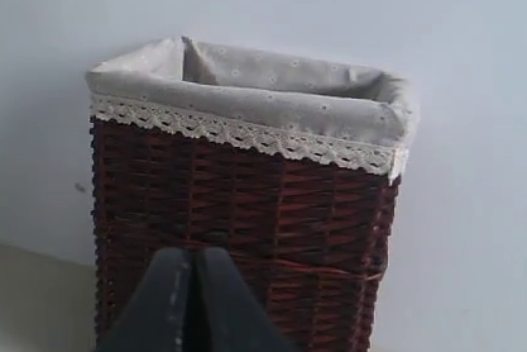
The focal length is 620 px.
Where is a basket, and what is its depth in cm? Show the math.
Pixel: (193, 174)
Edge pixels: (94, 179), (387, 238)
Size in pixels = sqrt((387 - 94)^2 + (238 - 179)^2) = 299 px
Physical size ≈ 28.7 cm
Depth = focal length * physical size / size in pixels = 620 * 28.7 / 299 = 59.5 cm
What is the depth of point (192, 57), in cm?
81.9
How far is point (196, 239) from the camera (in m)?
0.607
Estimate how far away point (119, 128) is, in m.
0.607
